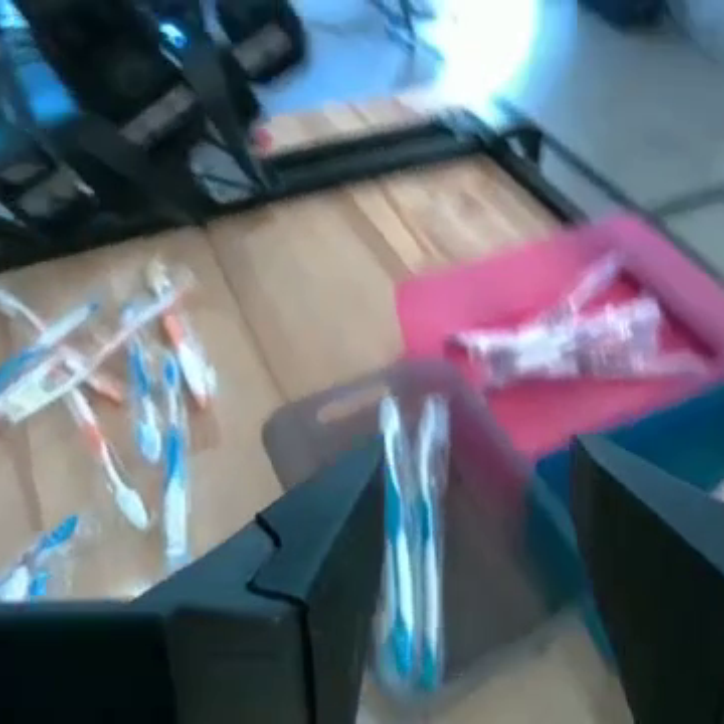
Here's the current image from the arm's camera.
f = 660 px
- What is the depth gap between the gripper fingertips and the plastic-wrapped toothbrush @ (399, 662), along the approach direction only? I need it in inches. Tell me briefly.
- Close to 6.9 inches.
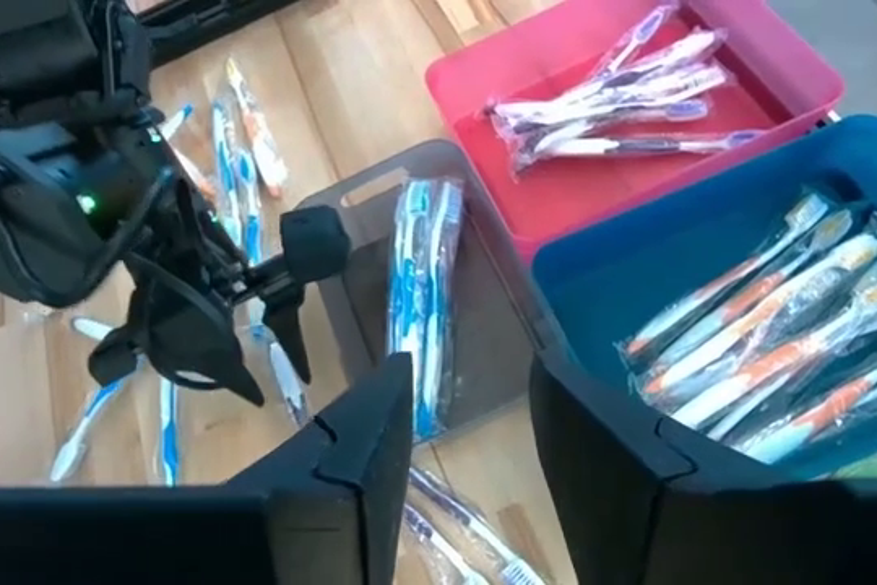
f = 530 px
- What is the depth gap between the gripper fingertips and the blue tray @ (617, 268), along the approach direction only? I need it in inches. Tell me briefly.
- Close to 11.2 inches.
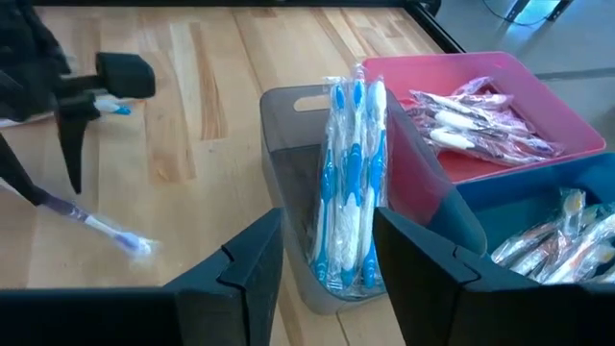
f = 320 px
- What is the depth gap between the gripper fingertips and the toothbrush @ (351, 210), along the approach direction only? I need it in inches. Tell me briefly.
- Close to 5.2 inches.
